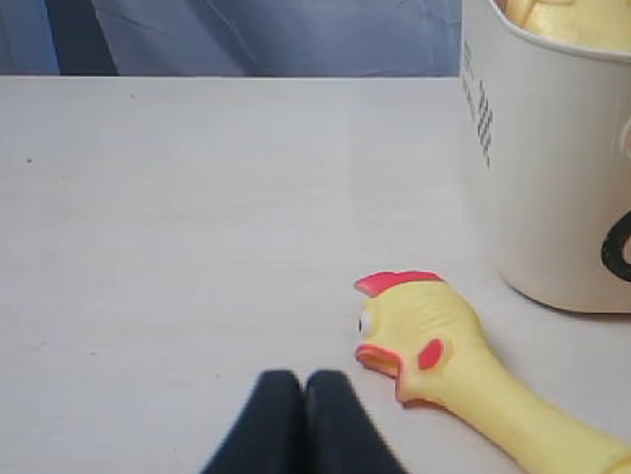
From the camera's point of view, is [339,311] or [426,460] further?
[339,311]

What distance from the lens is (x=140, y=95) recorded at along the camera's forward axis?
673mm

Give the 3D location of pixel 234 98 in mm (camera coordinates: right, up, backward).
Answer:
(-68, 117, -671)

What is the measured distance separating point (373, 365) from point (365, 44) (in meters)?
0.565

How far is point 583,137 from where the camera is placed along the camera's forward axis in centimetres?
35.9

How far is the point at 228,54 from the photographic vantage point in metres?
0.917

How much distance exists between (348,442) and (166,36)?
34.69 inches

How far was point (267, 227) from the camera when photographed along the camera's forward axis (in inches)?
19.99

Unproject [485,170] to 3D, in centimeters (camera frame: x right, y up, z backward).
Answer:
(9.3, 3.7, -44.0)

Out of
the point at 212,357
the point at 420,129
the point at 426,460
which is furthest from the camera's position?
the point at 420,129

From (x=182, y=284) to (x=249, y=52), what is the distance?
0.514 metres

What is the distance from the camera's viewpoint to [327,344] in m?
0.414

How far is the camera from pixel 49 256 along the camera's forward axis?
1.583 feet

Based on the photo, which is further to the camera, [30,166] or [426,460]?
[30,166]

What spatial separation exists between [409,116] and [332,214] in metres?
0.157

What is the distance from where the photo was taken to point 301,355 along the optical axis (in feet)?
1.334

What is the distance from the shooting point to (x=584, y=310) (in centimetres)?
42.6

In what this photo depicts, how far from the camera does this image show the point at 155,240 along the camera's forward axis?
49.6cm

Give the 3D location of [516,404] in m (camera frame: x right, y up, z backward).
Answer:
(0.083, -0.069, -0.336)

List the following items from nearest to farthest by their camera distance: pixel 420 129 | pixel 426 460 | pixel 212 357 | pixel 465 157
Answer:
pixel 426 460, pixel 212 357, pixel 465 157, pixel 420 129

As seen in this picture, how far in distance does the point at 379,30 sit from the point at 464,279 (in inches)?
19.07

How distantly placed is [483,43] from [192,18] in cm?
55.6

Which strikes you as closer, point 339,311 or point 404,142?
point 339,311
